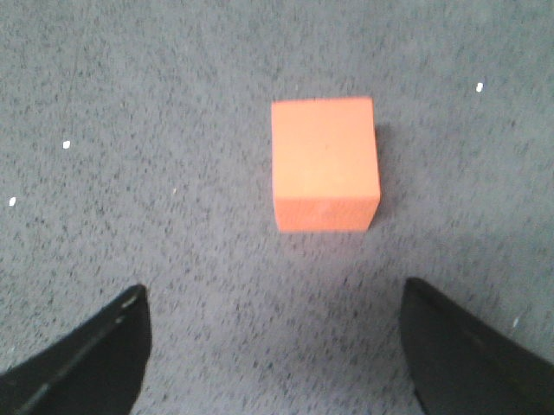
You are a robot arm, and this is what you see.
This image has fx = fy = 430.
Depth check: which is nearer the camera, the spot at <49, 266> or the spot at <232, 75>? The spot at <49, 266>
Could you estimate how much farther the spot at <14, 47> is from the camera than the spot at <33, 330>? A rough figure will do. Roughly 9 cm
Is the spot at <159, 277> less than 40 cm out from the lens? Yes
From the camera's point of view, which is nearer: the spot at <182, 141> or the spot at <459, 399>? The spot at <459, 399>
Find the real distance, not the image one, between the spot at <232, 75> and the spot at <159, 277>. A rough figure will do. Roughly 17 cm
In three-dimensional space, how far apart are the spot at <14, 47> and the spot at <49, 266>? A rough figure will do. Roughly 20 cm
How far off is the spot at <33, 330> from the spot at <459, 399>? A rough figure will do. Roughly 27 cm
